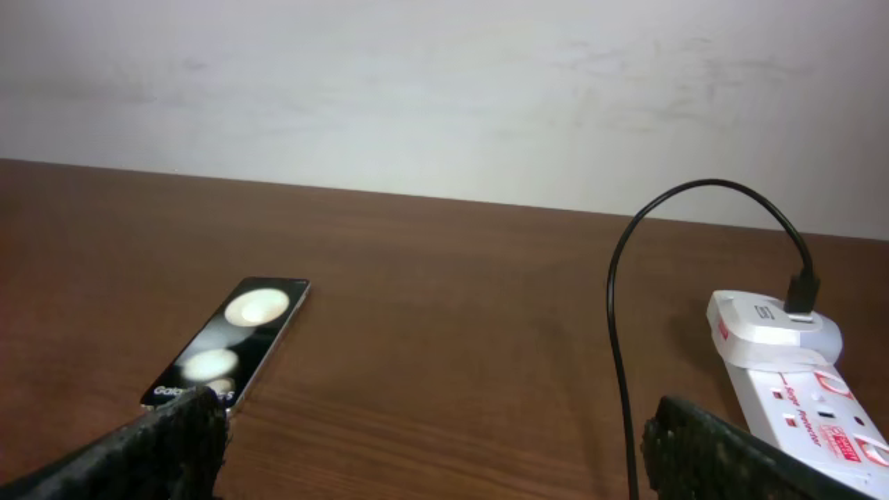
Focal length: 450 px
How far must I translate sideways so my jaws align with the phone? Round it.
Approximately 7 inches to the left.
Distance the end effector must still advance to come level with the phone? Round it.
About 8 inches.
